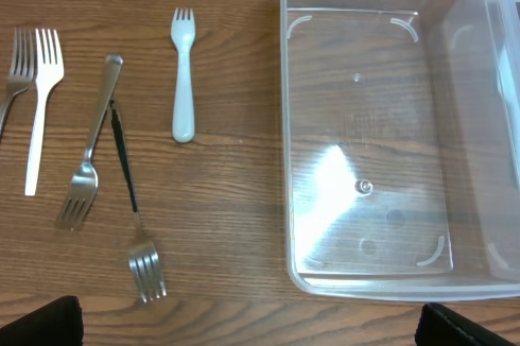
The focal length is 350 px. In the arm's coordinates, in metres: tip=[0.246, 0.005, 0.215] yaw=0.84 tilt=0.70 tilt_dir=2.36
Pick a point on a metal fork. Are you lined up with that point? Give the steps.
Metal fork: at (20, 75)
Going straight down, the gripper lands at: (238, 289)
Gap right in the picture ≈ -0.227 m
Gap up in the picture ≈ 0.209 m
Picture right, in the arm's axes = (cos(yaw), sin(yaw)) = (cos(0.84), sin(0.84)) = (0.667, 0.745)
Picture up, in the arm's axes = (-sin(yaw), cos(yaw)) = (-0.745, 0.667)
Move = gap right · picture right + gap up · picture up = -0.227 · (0.667, 0.745) + 0.209 · (-0.745, 0.667) = (-0.307, -0.030) m
Target = tip + move = (0.246, 0.005) + (-0.307, -0.030) = (-0.061, -0.025) m
Distance to move = √((-0.307)² + (-0.030)²) = 0.308 m
Lined up (within 0.02 m)? 0.308 ≥ 0.02, so no
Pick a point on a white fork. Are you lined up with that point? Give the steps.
White fork: at (49, 52)
Going straight down, the gripper lands at: (238, 289)
Gap right in the picture ≈ -0.202 m
Gap up in the picture ≈ 0.237 m
Picture right, in the arm's axes = (cos(yaw), sin(yaw)) = (cos(0.84), sin(0.84)) = (0.667, 0.745)
Picture up, in the arm's axes = (-sin(yaw), cos(yaw)) = (-0.745, 0.667)
Move = gap right · picture right + gap up · picture up = -0.202 · (0.667, 0.745) + 0.237 · (-0.745, 0.667) = (-0.311, 0.008) m
Target = tip + move = (0.246, 0.005) + (-0.311, 0.008) = (-0.065, 0.013) m
Distance to move = √((-0.311)² + 0.008²) = 0.311 m
Lined up (within 0.02 m)? 0.311 ≥ 0.02, so no
